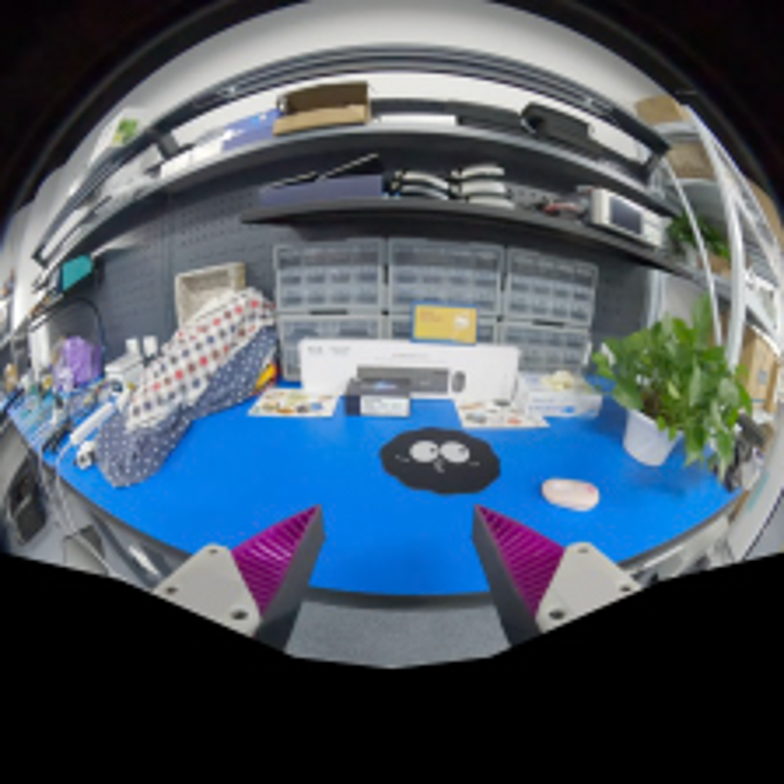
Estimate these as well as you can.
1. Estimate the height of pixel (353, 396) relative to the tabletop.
4.7 centimetres.
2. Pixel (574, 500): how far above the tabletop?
2.0 centimetres.
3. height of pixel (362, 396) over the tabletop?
4.8 centimetres.
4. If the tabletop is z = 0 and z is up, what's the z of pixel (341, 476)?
0.0 centimetres.
